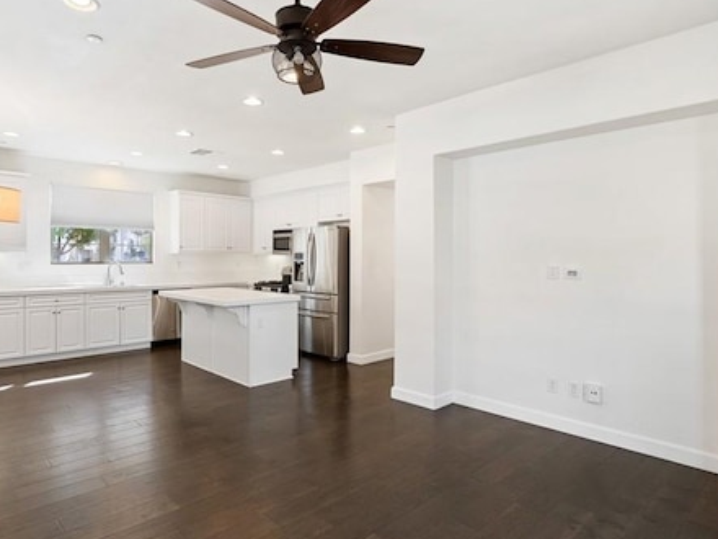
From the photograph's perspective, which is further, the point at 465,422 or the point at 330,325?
the point at 330,325

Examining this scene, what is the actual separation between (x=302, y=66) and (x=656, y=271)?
273cm

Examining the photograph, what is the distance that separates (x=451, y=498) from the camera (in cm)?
277

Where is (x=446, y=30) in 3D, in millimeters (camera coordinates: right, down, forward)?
(506, -1413, 2908)

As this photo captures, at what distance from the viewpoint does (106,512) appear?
248 cm

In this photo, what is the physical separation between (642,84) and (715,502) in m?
2.50

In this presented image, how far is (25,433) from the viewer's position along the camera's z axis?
3491 mm

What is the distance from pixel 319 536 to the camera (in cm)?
235

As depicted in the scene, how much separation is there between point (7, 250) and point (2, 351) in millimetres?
1290

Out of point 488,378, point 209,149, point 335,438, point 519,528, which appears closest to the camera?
point 519,528

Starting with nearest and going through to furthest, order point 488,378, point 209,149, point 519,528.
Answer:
point 519,528
point 488,378
point 209,149

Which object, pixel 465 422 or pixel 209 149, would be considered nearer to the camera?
pixel 465 422

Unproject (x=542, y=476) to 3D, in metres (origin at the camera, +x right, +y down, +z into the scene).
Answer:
(1.13, 1.29, 3.10)

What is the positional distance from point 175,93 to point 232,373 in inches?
114

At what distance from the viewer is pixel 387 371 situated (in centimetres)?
576

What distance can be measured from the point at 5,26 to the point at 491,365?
4228mm

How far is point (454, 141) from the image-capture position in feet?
13.5

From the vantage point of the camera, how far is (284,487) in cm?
283

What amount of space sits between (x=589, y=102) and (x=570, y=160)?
0.51 meters

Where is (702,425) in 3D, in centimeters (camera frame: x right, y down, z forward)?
(219, 100, 327)

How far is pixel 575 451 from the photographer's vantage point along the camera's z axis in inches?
138

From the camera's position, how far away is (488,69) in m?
3.51

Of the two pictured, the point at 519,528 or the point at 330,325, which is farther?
the point at 330,325
